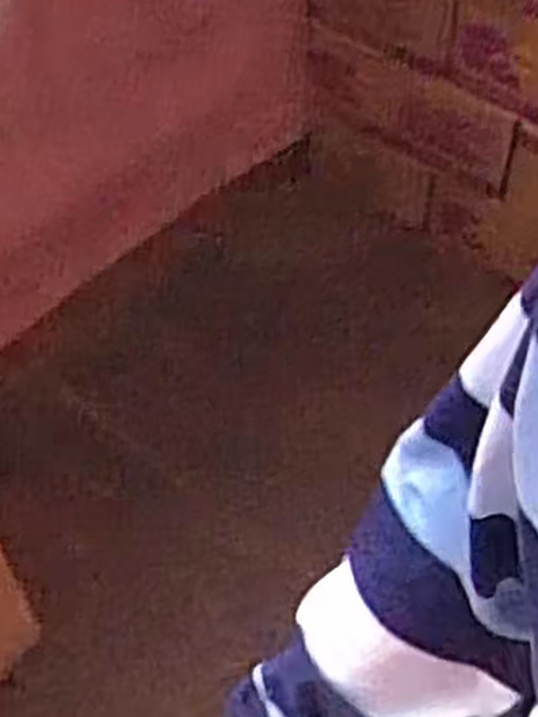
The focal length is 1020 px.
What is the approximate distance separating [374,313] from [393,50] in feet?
1.791

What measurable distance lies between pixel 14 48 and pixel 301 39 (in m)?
0.530

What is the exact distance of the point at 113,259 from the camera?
1.827m

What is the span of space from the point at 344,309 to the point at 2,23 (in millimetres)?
868

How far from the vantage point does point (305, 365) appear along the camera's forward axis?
2033 mm

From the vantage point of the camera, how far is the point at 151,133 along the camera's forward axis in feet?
5.742

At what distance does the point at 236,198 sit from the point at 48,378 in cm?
46.9

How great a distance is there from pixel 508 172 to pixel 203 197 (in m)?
0.561

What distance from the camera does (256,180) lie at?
1.881m

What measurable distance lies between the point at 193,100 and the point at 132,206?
21.5 centimetres

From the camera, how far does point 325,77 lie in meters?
1.766

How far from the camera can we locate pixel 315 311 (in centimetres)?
201.5

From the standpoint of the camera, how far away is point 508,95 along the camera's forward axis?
66.47 inches

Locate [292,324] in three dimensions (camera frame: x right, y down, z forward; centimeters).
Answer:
(4.7, -6.8, 200.7)

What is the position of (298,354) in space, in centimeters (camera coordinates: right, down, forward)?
(6.1, -1.0, 202.2)

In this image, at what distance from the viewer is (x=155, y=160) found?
178.6 centimetres

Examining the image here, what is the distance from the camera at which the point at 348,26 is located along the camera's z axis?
1649 mm

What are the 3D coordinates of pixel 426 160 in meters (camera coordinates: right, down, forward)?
(0.284, -0.358, 1.804)
